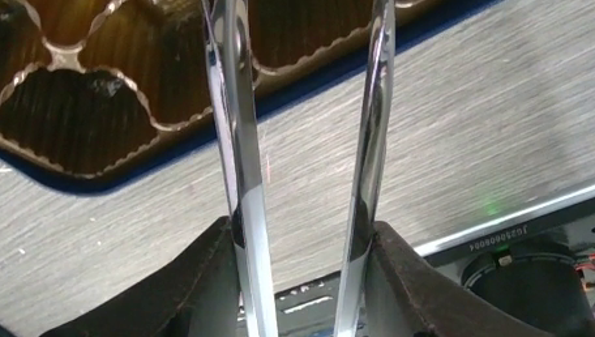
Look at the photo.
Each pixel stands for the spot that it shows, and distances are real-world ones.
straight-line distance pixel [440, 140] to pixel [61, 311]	29.1cm
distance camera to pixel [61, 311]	39.9cm
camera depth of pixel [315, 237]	32.6cm
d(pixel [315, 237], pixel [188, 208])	7.4cm
